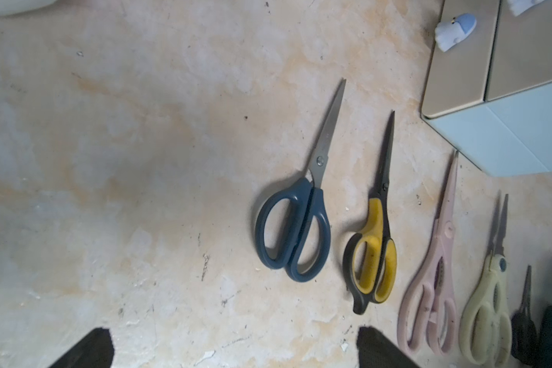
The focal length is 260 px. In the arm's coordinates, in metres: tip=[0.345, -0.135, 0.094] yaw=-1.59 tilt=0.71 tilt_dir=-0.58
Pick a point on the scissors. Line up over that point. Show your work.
Scissors: at (303, 194)
Where the gripper would land: (190, 290)
Error right in the image ≈ 0.083 m
Error up in the image ≈ 0.060 m
Image right, in the arm's axes = (cos(yaw), sin(yaw)) = (cos(-1.59), sin(-1.59)) = (-0.019, -1.000)
Image up, in the arm's axes = (-sin(yaw), cos(yaw)) = (1.000, -0.019)
Move = error right * image right + error up * image up = 0.083 * (-0.019, -1.000) + 0.060 * (1.000, -0.019) = (0.058, -0.084) m
Goal = tip + move = (0.345, -0.135) + (0.058, -0.084) = (0.403, -0.219) m
Distance to move = sqrt(0.058^2 + (-0.084)^2) = 0.102 m
Lined up to begin with (within 0.02 m)? 0.102 >= 0.02, so no
